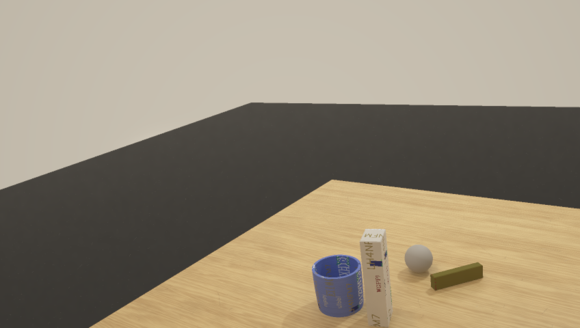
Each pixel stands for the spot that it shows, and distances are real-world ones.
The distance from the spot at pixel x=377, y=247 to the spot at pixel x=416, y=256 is 5.9 in.
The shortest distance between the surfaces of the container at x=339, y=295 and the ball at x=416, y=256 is 3.3 in.
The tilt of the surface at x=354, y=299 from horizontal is 87 degrees.
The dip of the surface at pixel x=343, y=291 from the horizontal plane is 89 degrees.
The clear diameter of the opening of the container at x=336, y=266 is 2.3 in.
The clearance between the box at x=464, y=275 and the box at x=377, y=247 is 2.9 in.
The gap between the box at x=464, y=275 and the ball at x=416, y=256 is 1.1 in.
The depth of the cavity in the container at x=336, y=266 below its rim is 2.1 in.
